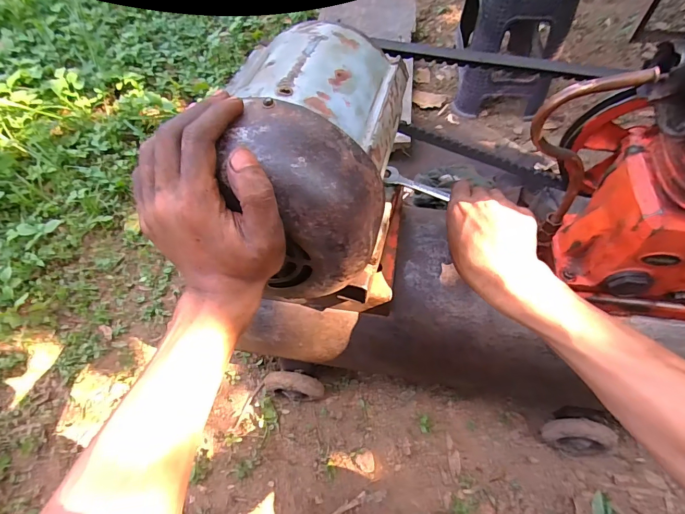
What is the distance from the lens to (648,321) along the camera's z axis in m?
0.422

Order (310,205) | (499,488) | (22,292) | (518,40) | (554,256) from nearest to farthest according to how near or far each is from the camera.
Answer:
(310,205) → (554,256) → (499,488) → (22,292) → (518,40)

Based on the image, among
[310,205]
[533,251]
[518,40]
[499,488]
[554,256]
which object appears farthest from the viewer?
[518,40]

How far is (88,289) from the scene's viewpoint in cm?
77.5

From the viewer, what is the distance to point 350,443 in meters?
0.627

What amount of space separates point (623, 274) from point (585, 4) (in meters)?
1.396

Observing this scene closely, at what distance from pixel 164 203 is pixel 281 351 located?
0.317m

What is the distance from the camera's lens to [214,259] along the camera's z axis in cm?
24.2

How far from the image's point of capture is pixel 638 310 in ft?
1.374

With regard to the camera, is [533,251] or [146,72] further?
[146,72]

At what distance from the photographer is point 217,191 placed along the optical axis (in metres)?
0.231

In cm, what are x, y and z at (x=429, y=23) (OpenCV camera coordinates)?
(27.7, -74.1, 124.3)

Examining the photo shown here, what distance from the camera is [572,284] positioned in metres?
0.408

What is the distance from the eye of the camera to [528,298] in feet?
1.040

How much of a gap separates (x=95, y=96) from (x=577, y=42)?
1.369 metres

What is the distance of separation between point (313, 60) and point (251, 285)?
0.182 meters

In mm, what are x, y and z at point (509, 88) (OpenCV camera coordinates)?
(409, -412, 959)

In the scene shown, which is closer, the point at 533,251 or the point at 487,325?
the point at 533,251

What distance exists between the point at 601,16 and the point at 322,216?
149.8 centimetres

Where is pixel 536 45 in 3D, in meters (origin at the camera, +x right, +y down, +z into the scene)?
(0.541, -0.591, 1.091)

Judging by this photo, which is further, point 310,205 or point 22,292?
point 22,292

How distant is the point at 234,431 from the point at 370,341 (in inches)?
12.75

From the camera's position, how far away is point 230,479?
596 mm
